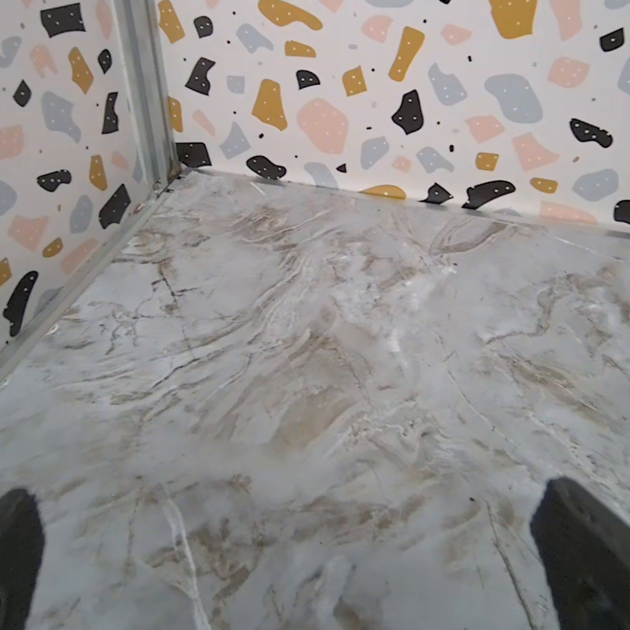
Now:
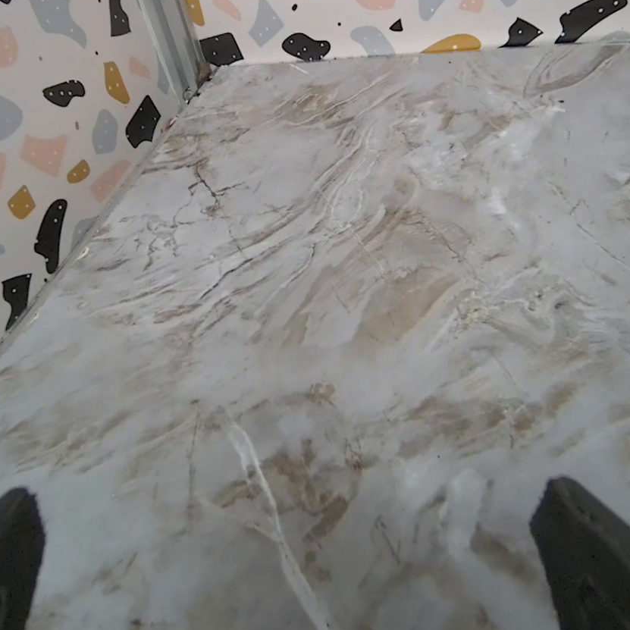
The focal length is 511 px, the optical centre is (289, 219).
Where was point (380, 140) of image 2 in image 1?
[314, 270]
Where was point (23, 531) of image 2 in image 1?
on the gripper
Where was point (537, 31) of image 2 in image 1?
[448, 195]
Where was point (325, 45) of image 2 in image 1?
[282, 169]
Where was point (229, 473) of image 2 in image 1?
[161, 540]
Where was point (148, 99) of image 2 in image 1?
[122, 187]
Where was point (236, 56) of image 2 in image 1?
[206, 162]
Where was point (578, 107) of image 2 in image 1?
[465, 271]
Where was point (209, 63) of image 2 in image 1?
[181, 162]
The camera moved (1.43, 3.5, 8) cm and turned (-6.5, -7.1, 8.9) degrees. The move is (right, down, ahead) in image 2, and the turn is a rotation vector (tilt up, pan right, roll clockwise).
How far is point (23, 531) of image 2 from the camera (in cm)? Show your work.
Same point in image 1: it moves with the camera, so can't triangulate
Depth ≈ 8.8 cm
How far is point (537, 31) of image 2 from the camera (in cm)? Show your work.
Same point in image 1: (448, 195)
Lens distortion: small, but non-square pixels can throw off triangulation
Depth ≈ 43.9 cm
